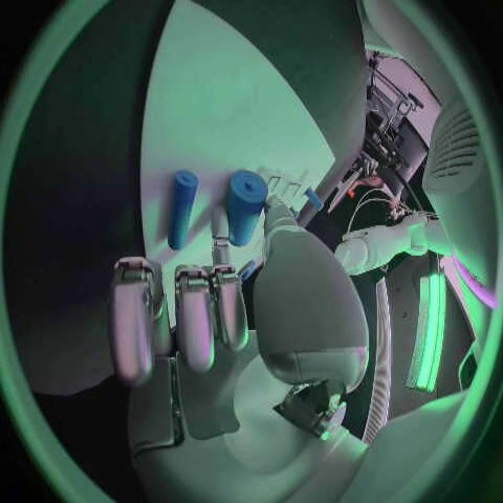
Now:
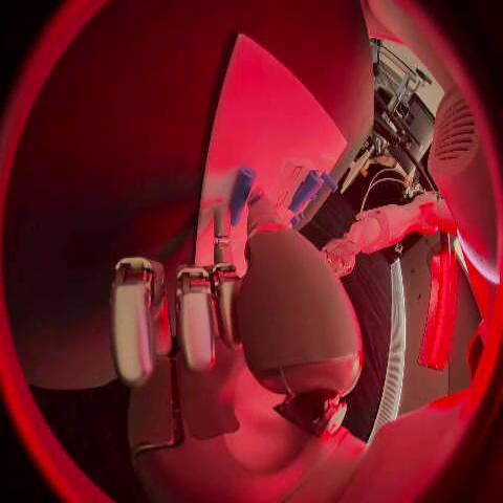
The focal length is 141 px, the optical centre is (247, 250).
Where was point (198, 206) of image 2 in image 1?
[144, 221]
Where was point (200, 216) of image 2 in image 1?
[147, 233]
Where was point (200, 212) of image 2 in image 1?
[146, 228]
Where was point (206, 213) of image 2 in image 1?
[156, 229]
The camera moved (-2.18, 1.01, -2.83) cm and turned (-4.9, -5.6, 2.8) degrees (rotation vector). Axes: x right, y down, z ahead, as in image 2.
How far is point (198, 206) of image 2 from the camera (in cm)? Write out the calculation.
Same point in image 1: (144, 221)
Lens distortion: too large to triangulate
Estimated depth: about 11.4 cm
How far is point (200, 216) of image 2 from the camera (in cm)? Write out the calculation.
Same point in image 1: (147, 233)
Lens distortion: too large to triangulate
Estimated depth: about 12.0 cm
